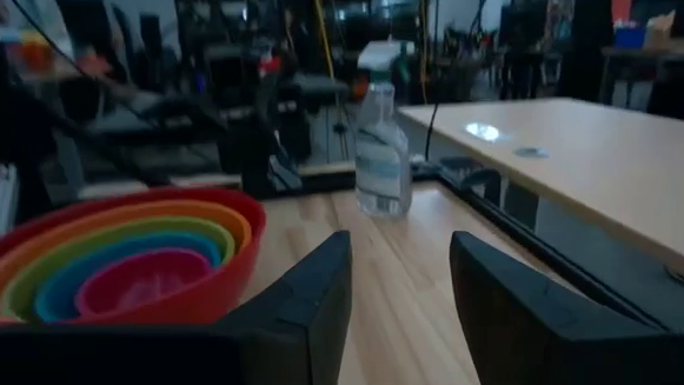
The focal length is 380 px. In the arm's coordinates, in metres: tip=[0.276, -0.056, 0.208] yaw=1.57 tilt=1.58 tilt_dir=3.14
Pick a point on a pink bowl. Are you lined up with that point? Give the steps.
Pink bowl: pixel (141, 277)
Spot straight below the gripper: below the image
Offset right in the image ≈ -0.249 m
Offset up in the image ≈ 0.251 m
Image right, in the arm's axes = (cos(yaw), sin(yaw)) = (cos(1.57), sin(1.57)) = (0.001, 1.000)
Image up, in the arm's axes = (-sin(yaw), cos(yaw)) = (-1.000, 0.001)
Move = offset right · image right + offset up · image up = -0.249 · (0.001, 1.000) + 0.251 · (-1.000, 0.001) = (-0.251, -0.249) m
New position = tip + move = (0.276, -0.056) + (-0.251, -0.249) = (0.025, -0.305) m
Length of the move = √((-0.251)² + (-0.249)²) = 0.354 m
Lined up (within 0.02 m)? 0.354 ≥ 0.02, so no
